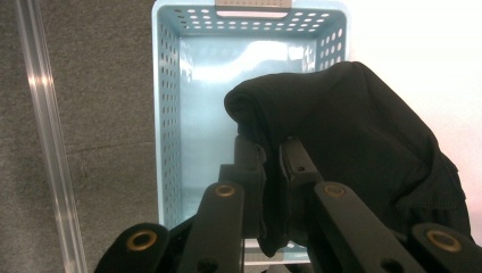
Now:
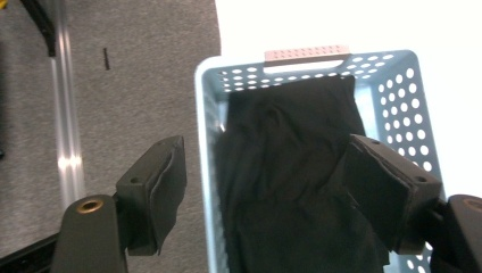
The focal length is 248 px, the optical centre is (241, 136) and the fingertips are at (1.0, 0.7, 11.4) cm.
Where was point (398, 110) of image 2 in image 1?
[328, 64]
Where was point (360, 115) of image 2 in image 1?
[302, 66]
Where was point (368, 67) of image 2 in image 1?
[311, 22]
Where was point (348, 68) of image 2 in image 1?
[293, 21]
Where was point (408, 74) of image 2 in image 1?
[339, 33]
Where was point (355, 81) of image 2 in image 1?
[302, 33]
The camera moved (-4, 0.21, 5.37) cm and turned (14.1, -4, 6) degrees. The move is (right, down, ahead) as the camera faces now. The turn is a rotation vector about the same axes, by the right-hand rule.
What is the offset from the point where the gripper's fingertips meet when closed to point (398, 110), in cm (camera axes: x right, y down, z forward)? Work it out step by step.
Same point in image 1: (328, 64)
Lens distortion: small
Corrected for the turn = (328, 64) rotated by (-14.1, 4, -6) degrees = (339, 117)
Shift in x = 339 - 398 = -59 px
Pixels from centre = 339 - 241 = 98 px
Depth = (focal length × move right - pixels from centre × move ahead) / shift = (248 × (-4) - 98 × 5.37) / (-59) = (-992 - 526.26) / (-59) = -1518.26 / (-59) = 25.7 cm
Right of the camera ≈ 16.5 cm
Down from the camera ≈ -2.7 cm
Offset = (right, down, depth) - fingertips = (16.5, -2.7, 25.7) - (1.0, 0.7, 11.4) = (15.5, -3.4, 14.3) cm
Between the fingers? no
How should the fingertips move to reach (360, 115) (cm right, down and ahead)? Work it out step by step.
Same point in image 1: (302, 66)
Lens distortion: small
Corrected for the turn = (302, 66) rotated by (-14.1, 4, -6) degrees = (313, 121)
Shift in x = 313 - 360 = -47 px
Pixels from centre = 313 - 241 = 72 px
Depth = (focal length × move right - pixels from centre × move ahead) / shift = (248 × (-4) - 72 × 5.37) / (-47) = (-992 - 386.64) / (-47) = -1378.64 / (-47) = 29.3 cm
Right of the camera ≈ 14.3 cm
Down from the camera ≈ -2.5 cm
Offset = (right, down, depth) - fingertips = (14.3, -2.5, 29.3) - (1.0, 0.7, 11.4) = (13.3, -3.2, 17.9) cm
Between the fingers? no
